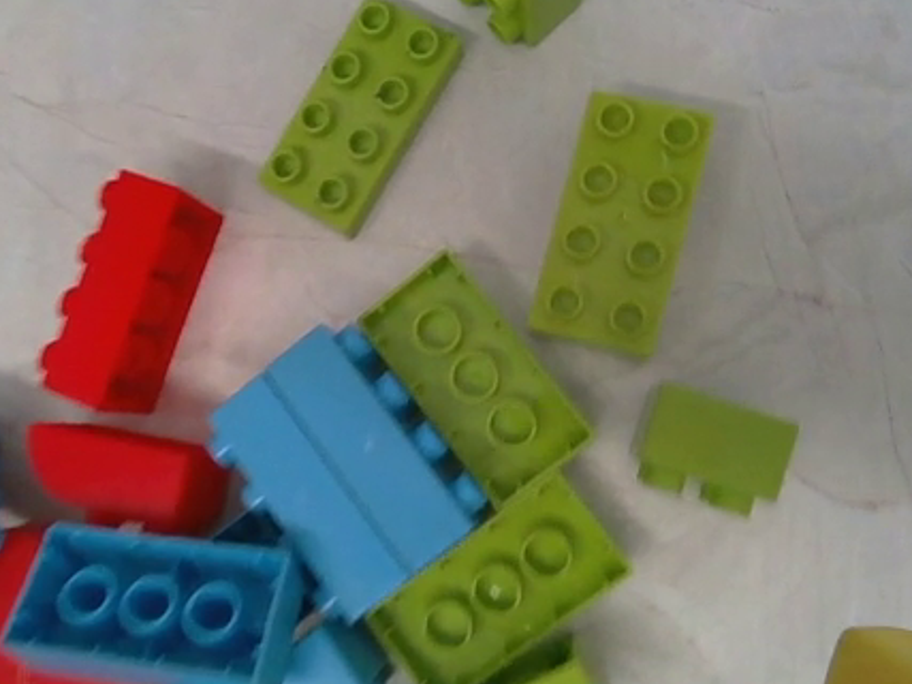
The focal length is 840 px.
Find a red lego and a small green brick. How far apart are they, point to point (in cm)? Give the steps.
Red lego: at (148, 251), depth ~ 22.2 cm
Small green brick: at (381, 84), depth ~ 23.2 cm
Gap in the image plane ~ 7.8 cm
Depth gap = 23.2 - 22.2 = 1.0 cm
Total distance = sqrt(gap in the image plane**2 + depth gap**2) = sqrt(7.8**2 + 1.0**2) = 7.9 cm
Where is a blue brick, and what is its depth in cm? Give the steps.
Location: (191, 618)
Edge pixels: (20, 598), (294, 630)
Span in the image = sqrt((294 - 20)**2 + (630 - 598)**2) = 276 px
Physical span ~ 6.7 cm
Depth = focal length * physical span / span in the image = 840 * 6.7 / 276 = 20.4 cm
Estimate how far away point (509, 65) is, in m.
0.239
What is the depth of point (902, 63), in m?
0.219
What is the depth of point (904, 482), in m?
0.211
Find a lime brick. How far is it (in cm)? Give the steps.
Location: (502, 415)
Edge pixels: (401, 286), (546, 469)
Span in the image = sqrt((546 - 401)**2 + (469 - 286)**2) = 233 px
Physical span ~ 6.2 cm
Depth = focal length * physical span / span in the image = 840 * 6.2 / 233 = 22.4 cm
